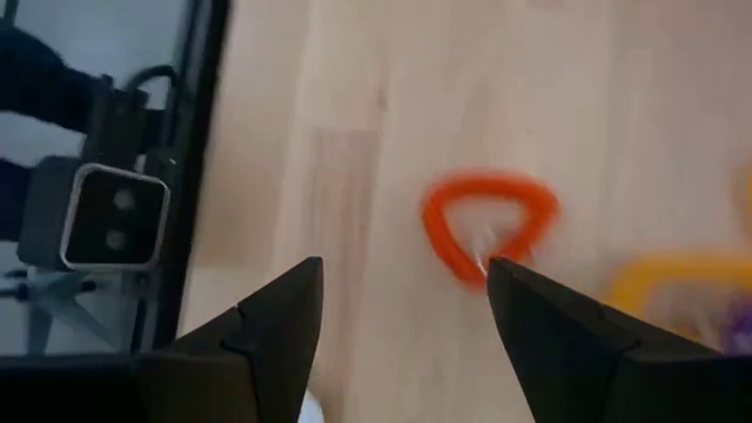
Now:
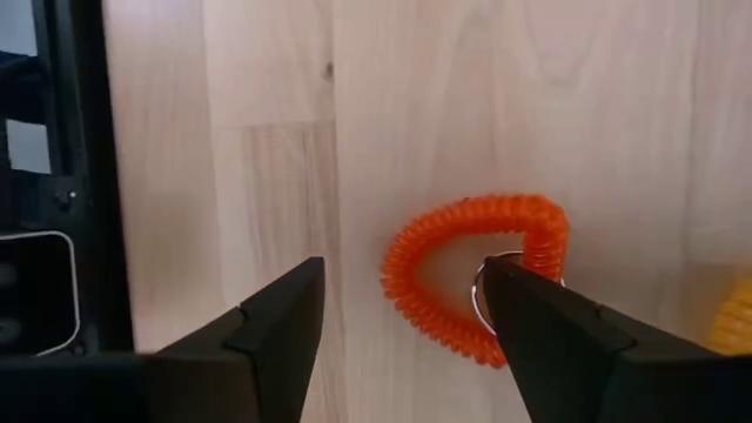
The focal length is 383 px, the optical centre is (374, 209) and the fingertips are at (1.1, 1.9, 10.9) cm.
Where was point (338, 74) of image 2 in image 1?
[388, 103]
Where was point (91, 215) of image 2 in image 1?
[180, 180]
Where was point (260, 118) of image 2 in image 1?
[328, 123]
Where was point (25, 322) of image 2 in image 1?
[129, 237]
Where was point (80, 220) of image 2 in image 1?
[172, 182]
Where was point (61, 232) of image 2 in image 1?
[165, 183]
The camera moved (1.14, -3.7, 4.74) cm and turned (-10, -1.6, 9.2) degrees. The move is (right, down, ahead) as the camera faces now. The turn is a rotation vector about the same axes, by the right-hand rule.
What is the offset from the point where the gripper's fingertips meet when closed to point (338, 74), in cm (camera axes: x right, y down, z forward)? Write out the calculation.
Match in image 1: (388, 103)
Lens distortion: small
With the camera's turn undone = (388, 103) rotated by (10, 1.6, -9.2) degrees = (376, 25)
Shift in y = 25 - 74 = -49 px
Pixels from centre = 25 - 209 = -184 px
Depth = (focal length · move down - pixels from centre · move ahead) / shift = (383 · (-3.7) - (-184) · 4.74) / (-49) = (-1417.1 - (-872.16)) / (-49) = -544.94 / (-49) = 11.1 cm
Right of the camera = (x - centre x) · depth / focal length = (338 - 374) · 11.1 / 383 = -1.0 cm
Down from the camera = (y - centre y) · depth / focal length = (74 - 209) · 11.1 / 383 = -3.9 cm
From the fingertips = (right, down, depth) - fingertips = (-1.0, -3.9, 11.1) - (1.1, 1.9, 10.9) = (-2.1, -5.8, 0.2) cm
Would closing now pinch that exact spot? no
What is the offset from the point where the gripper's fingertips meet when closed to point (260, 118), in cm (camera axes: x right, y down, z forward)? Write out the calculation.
Match in image 1: (328, 123)
Lens distortion: small
With the camera's turn undone = (328, 123) rotated by (10, 1.6, -9.2) degrees = (317, 58)
Shift in y = 58 - 118 = -60 px
Pixels from centre = 58 - 209 = -151 px
Depth = (focal length · move down - pixels from centre · move ahead) / shift = (383 · (-3.7) - (-151) · 4.74) / (-60) = (-1417.1 - (-715.74)) / (-60) = -701.36 / (-60) = 11.7 cm
Right of the camera = (x - centre x) · depth / focal length = (260 - 374) · 11.7 / 383 = -3.5 cm
Down from the camera = (y - centre y) · depth / focal length = (118 - 209) · 11.7 / 383 = -2.8 cm
From the fingertips = (right, down, depth) - fingertips = (-3.5, -2.8, 11.7) - (1.1, 1.9, 10.9) = (-4.6, -4.7, 0.8) cm
Would closing now pinch that exact spot? no
